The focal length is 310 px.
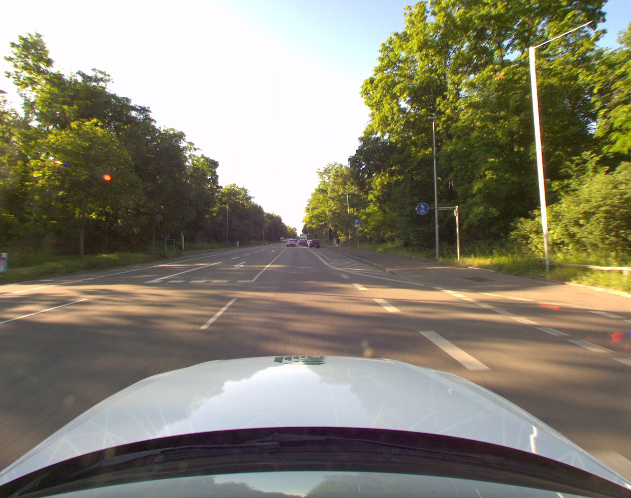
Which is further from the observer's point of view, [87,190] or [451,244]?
[451,244]

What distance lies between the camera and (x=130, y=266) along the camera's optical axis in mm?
20734

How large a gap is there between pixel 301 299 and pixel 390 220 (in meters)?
31.0

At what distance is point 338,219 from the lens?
57607 mm

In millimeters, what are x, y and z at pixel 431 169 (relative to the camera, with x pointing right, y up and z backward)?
(7620, 5270, -21153)

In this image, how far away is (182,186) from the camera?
86.0 ft

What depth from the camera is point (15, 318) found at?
592 cm

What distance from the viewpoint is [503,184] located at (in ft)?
53.3

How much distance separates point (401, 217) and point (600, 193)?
13492 millimetres

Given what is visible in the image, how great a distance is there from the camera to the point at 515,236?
50.1 feet

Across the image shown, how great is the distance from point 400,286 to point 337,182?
5611cm

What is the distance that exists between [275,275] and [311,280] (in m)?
2.27

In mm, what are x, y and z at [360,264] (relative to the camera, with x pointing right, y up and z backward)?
(2788, -951, -20116)

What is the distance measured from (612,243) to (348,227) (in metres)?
39.0

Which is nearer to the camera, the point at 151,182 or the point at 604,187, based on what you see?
the point at 604,187

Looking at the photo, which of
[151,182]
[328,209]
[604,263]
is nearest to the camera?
[604,263]

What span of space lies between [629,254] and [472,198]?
7.08 metres

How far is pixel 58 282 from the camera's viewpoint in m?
12.1

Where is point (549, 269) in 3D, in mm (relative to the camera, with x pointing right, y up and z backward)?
(7837, -654, -11123)

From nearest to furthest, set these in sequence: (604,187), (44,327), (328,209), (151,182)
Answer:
(44,327)
(604,187)
(151,182)
(328,209)

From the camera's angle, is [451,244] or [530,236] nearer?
[530,236]

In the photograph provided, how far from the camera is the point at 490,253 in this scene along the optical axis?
17.1 metres

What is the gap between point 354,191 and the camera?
5635cm
